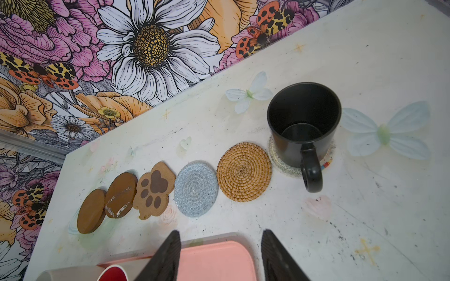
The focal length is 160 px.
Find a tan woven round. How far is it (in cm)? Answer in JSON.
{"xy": [244, 167], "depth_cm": 29.9}
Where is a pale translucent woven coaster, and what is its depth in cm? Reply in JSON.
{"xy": [289, 171], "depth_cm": 26.3}
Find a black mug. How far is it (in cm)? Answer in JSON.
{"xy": [303, 110], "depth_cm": 24.1}
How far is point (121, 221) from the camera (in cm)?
38.7
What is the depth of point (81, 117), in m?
0.55
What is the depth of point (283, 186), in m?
0.26
